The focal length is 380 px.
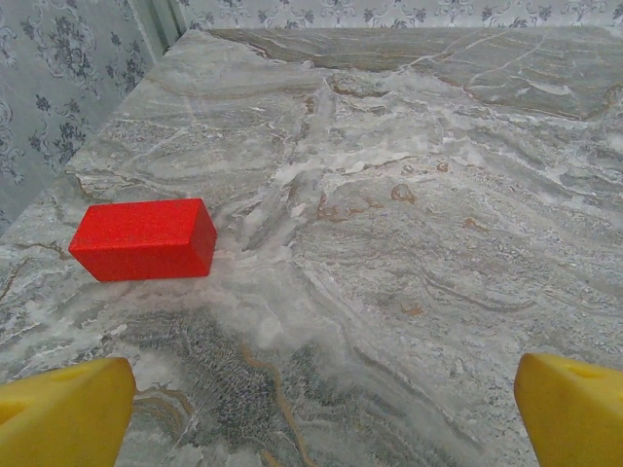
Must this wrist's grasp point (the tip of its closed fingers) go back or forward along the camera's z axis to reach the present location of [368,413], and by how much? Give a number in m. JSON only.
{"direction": "forward", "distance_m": 0.055}

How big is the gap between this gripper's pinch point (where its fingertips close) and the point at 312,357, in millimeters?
74

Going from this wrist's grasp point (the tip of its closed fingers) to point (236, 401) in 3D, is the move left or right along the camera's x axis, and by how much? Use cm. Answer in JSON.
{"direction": "left", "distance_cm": 3.4}

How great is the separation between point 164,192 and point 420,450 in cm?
19.9

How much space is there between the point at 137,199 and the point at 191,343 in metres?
0.112

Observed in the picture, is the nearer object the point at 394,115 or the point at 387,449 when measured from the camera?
the point at 387,449

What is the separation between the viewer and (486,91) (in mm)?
279

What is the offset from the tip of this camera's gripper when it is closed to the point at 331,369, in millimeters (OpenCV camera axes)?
(5, 22, 68)

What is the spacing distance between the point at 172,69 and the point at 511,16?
0.327 metres

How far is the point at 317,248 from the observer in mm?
202

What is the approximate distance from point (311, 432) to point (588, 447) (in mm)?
99

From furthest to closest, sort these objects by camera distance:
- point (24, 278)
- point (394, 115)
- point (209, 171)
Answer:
point (394, 115), point (209, 171), point (24, 278)

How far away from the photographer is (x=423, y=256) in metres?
0.192

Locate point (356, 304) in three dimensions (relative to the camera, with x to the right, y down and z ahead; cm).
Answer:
(1.9, 3.3, 17.9)

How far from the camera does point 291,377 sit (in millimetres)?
160

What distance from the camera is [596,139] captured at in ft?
0.773

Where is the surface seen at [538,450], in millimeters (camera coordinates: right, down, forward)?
(50, 49, 85)

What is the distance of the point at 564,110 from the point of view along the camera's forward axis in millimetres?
257

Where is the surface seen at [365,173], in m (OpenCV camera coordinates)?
(0.030, -0.037, 0.235)

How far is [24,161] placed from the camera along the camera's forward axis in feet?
0.978

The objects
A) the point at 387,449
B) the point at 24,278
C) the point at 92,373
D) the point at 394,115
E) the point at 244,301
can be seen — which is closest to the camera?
the point at 92,373

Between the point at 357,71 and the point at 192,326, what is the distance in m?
0.243

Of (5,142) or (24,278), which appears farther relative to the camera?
(5,142)

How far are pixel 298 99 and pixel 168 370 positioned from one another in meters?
0.214

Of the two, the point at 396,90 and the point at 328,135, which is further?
the point at 396,90

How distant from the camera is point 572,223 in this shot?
0.646 feet

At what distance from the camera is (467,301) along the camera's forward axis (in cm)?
17.5
